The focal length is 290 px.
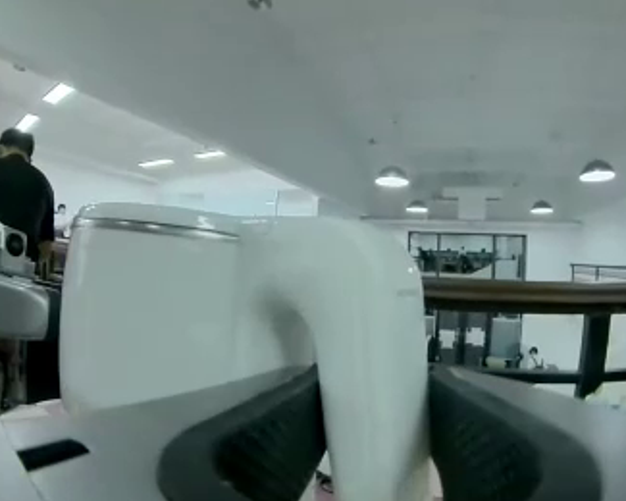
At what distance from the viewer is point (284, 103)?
3.729 metres

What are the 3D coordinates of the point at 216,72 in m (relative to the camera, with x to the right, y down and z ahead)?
(-1.109, -1.884, 2.844)

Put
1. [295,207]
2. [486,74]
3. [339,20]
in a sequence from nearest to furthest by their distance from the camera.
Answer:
[339,20] → [486,74] → [295,207]

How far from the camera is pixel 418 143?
4.930m

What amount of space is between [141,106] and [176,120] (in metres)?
0.403

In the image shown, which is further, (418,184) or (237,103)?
(418,184)

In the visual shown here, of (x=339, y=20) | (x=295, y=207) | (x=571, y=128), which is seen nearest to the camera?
(x=339, y=20)

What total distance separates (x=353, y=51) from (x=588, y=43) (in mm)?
2761

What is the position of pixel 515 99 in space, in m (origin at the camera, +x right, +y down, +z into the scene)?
(2.784, -2.161, 3.142)

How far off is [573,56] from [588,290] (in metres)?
3.667

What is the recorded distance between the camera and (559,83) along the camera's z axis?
256.6cm

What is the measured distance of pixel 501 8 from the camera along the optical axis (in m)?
1.913

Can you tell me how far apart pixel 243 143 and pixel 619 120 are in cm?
564.2

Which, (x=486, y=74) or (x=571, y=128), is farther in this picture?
(x=571, y=128)

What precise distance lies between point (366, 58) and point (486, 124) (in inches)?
92.73

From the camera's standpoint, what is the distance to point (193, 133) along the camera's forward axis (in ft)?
10.054

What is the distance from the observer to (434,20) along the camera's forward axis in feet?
7.581

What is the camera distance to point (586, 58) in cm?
201.2

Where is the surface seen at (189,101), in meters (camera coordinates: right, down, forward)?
(-1.344, -1.524, 2.821)

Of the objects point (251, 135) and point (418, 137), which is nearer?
point (251, 135)

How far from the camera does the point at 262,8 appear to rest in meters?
1.816

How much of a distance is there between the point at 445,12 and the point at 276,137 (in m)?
2.677

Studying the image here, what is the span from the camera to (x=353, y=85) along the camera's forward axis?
3.621m
